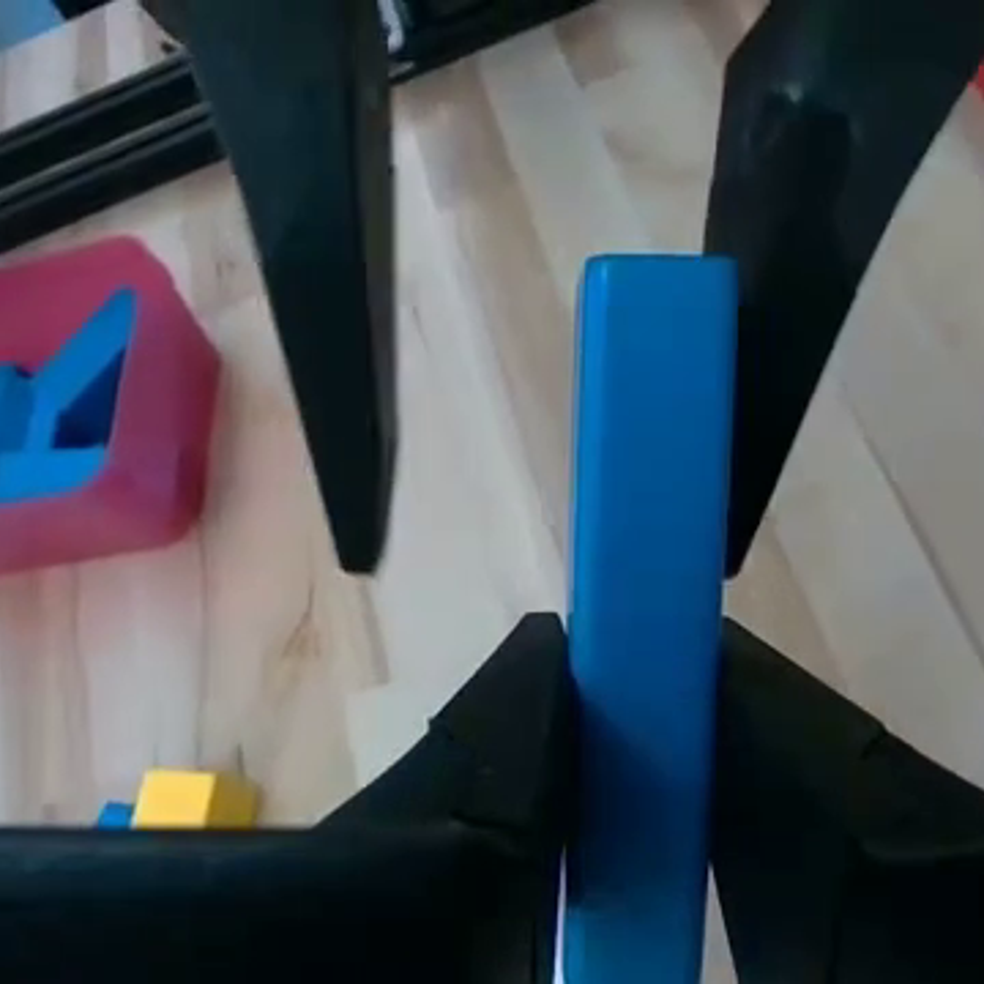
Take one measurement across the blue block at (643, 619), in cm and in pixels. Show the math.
Physical span ≈ 1.5 cm
Opposite edges: (569, 618), (720, 622)
Apparent span = sqrt((720 - 569)^2 + (622 - 618)^2) = 151 px
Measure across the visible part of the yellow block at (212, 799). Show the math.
Physical span ≈ 4.0 cm
Opposite edges: (138, 799), (255, 799)
Apparent span = 255 - 138 = 117 px
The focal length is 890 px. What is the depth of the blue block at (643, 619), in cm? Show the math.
Depth = focal length * physical span / apparent span = 890 * 1.5 / 151 = 8.8 cm
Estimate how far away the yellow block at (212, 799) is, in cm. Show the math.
Depth = focal length * physical span / apparent span = 890 * 4.0 / 117 = 30.4 cm
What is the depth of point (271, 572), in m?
0.37
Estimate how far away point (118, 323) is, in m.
0.39
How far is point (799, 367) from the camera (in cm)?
9.7
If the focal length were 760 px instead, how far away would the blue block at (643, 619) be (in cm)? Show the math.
Depth = focal length * physical span / apparent span = 760 * 1.5 / 151 = 7.5 cm
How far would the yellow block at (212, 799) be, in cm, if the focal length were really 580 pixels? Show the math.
Depth = focal length * physical span / apparent span = 580 * 4.0 / 117 = 19.8 cm
